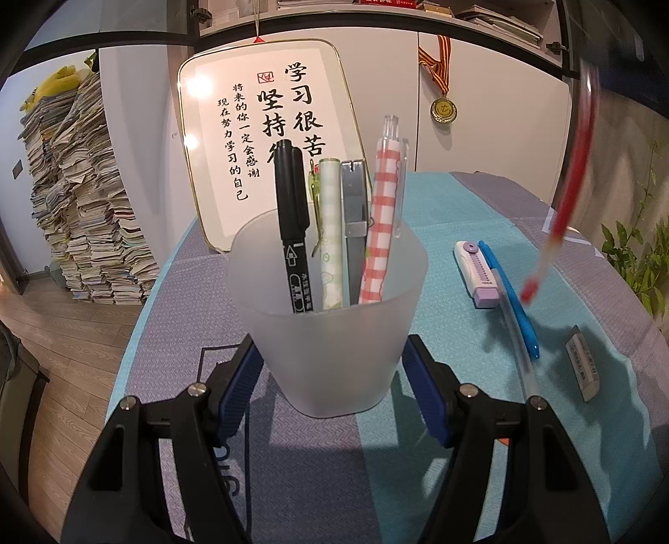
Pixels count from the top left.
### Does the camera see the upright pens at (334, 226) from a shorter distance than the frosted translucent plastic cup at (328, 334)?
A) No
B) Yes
A

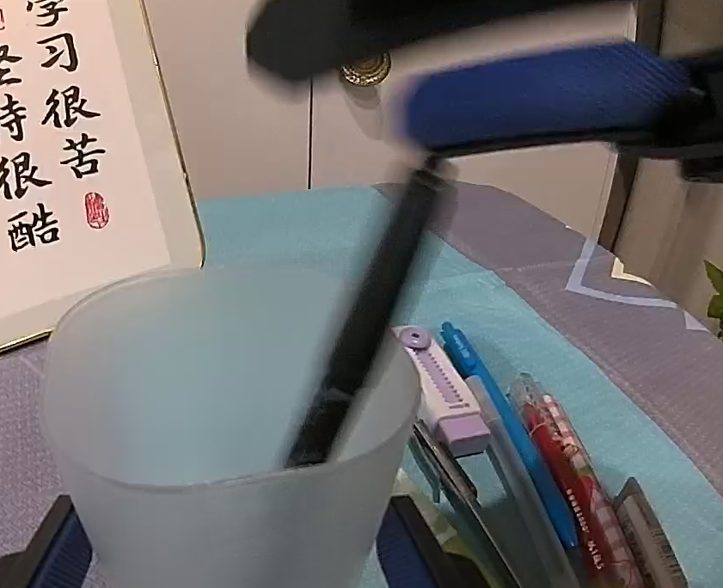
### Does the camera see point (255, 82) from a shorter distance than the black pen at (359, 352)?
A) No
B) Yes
A

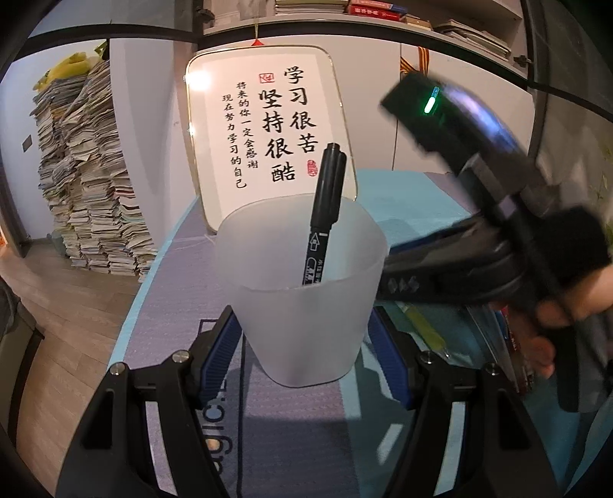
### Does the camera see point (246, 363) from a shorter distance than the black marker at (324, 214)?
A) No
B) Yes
A

